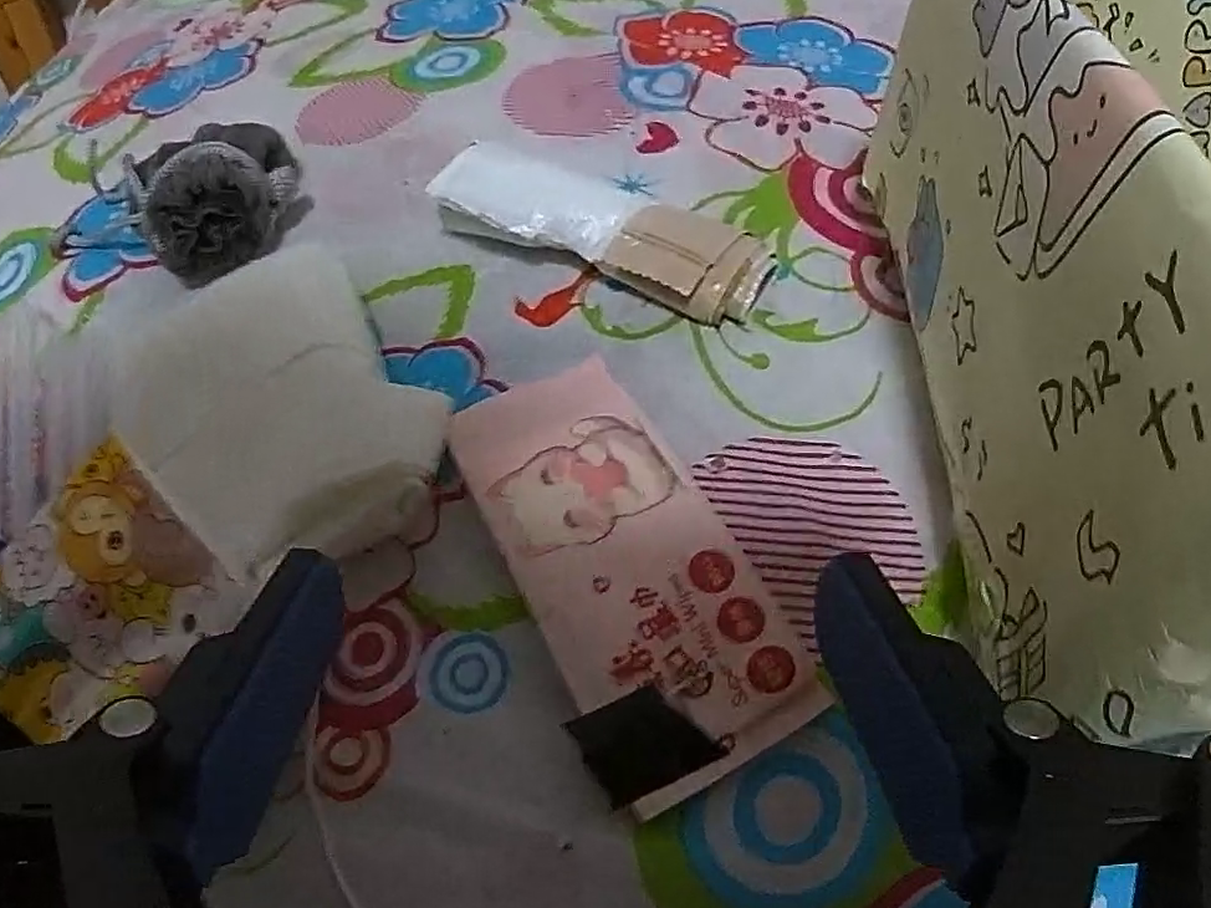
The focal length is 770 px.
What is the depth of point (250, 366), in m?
0.155
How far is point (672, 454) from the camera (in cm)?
15.2
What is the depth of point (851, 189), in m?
0.218
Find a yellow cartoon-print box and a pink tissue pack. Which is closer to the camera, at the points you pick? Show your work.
Yellow cartoon-print box: pixel (1194, 534), depth ≈ 5.7 cm
Pink tissue pack: pixel (628, 567), depth ≈ 13.5 cm
Compare the depths: 5.7 < 13.5
Answer: yellow cartoon-print box
